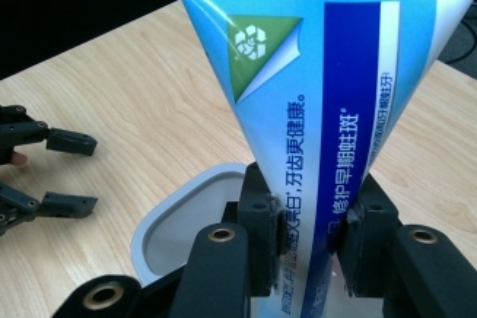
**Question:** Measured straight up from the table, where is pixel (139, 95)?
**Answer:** Approx. 0in

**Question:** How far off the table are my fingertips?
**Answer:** Approx. 6in

